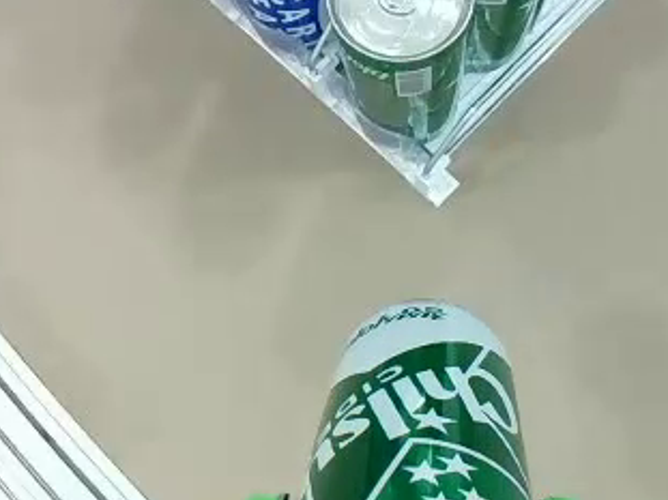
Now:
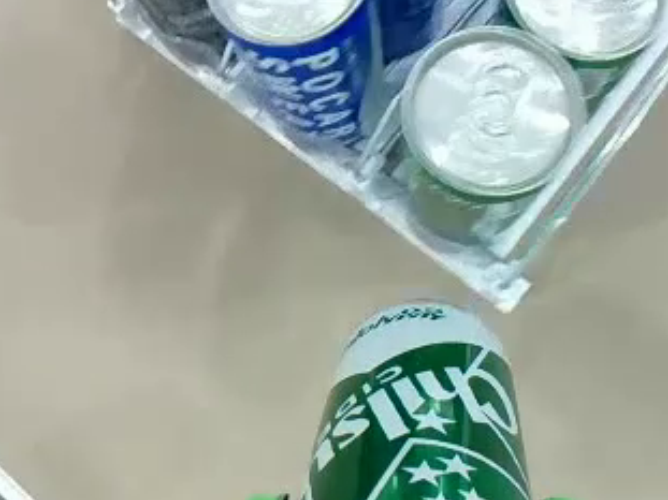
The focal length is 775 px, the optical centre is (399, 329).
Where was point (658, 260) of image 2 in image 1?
[583, 173]
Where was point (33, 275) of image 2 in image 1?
[34, 144]
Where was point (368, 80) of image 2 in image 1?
out of view
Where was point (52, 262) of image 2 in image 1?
[52, 134]
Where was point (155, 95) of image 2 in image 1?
out of view
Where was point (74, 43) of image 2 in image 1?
out of view
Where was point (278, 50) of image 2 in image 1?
out of view
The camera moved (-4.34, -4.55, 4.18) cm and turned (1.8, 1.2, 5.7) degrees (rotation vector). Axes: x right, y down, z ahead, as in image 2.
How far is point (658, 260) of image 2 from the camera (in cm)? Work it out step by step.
In image 1: (583, 173)
Lens distortion: too large to triangulate
Depth ≈ 35.6 cm
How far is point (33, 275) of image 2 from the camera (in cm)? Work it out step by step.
In image 1: (34, 144)
Lens distortion: too large to triangulate
Depth ≈ 36.2 cm
